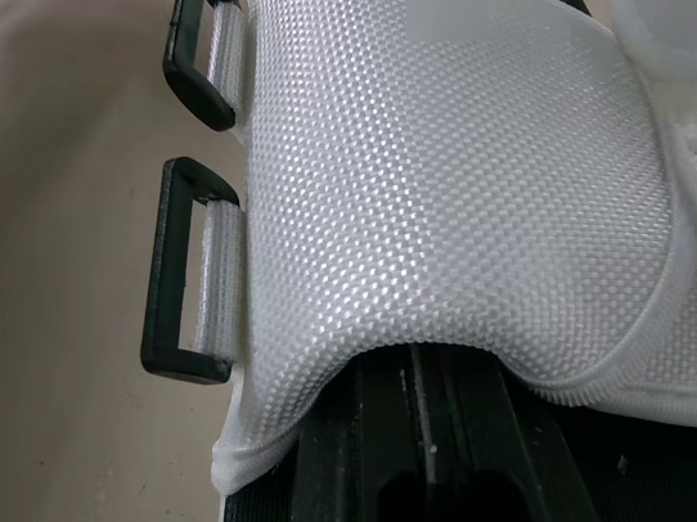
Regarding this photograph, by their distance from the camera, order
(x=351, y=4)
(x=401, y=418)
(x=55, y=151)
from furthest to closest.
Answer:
(x=55, y=151), (x=351, y=4), (x=401, y=418)

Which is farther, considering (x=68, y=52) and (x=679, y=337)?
(x=68, y=52)

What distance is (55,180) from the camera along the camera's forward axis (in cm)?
15.0

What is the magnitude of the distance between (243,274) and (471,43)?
51 millimetres

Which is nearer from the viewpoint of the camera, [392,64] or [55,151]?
[392,64]

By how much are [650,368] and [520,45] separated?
5.6 cm

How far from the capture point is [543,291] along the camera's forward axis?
6.2cm

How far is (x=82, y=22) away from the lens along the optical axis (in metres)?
0.201

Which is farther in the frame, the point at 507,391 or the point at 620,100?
the point at 620,100

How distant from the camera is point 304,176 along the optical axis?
0.070 metres

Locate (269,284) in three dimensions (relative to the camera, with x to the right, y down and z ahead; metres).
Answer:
(-0.011, 0.003, 0.068)

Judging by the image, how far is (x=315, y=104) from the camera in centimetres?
7.4

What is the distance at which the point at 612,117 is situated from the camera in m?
0.085

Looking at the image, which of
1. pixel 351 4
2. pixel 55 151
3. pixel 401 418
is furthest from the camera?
pixel 55 151

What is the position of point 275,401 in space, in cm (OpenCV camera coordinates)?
(-0.9, 1.8, 6.6)

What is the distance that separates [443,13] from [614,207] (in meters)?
0.041

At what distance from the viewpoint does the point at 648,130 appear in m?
0.085

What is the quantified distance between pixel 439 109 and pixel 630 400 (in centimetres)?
5.0

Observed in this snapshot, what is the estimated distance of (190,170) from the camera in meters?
0.081

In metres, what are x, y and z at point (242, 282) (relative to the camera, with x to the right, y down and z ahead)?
(-0.015, 0.003, 0.075)

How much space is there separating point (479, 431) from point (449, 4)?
0.222ft

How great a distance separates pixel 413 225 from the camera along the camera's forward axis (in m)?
0.063
